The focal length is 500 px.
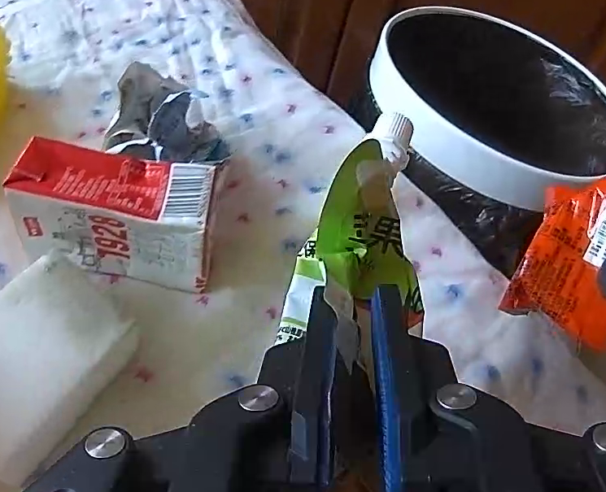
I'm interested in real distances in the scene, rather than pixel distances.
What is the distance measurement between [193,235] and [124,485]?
0.121 meters

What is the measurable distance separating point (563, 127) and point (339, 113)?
0.216 m

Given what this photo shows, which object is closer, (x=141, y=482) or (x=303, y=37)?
(x=141, y=482)

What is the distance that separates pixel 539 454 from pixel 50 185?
0.580 ft

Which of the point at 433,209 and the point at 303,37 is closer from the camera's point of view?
the point at 433,209

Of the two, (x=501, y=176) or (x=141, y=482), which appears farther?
(x=501, y=176)

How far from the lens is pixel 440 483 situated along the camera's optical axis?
0.215ft

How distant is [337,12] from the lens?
707mm

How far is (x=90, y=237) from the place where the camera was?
189 millimetres

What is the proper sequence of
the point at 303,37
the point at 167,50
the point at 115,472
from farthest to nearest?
the point at 303,37
the point at 167,50
the point at 115,472

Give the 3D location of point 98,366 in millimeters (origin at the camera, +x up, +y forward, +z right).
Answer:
(-43, 161, -70)

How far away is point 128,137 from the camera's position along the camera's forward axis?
20.9 centimetres

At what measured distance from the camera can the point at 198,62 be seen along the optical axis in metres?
0.305

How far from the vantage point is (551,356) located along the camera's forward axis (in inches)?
8.60

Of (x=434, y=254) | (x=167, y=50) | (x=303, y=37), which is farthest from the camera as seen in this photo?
(x=303, y=37)

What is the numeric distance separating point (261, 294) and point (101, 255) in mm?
69

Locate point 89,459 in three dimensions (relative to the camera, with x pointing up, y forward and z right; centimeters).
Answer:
(-3.5, 7.1, -3.4)

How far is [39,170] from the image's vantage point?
0.581 feet

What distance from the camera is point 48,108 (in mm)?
256

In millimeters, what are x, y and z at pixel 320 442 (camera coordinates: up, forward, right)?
(-31, 76, 2)

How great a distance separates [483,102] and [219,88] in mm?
242

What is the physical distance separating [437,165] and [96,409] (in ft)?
0.706

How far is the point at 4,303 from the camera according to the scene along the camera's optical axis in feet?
0.529
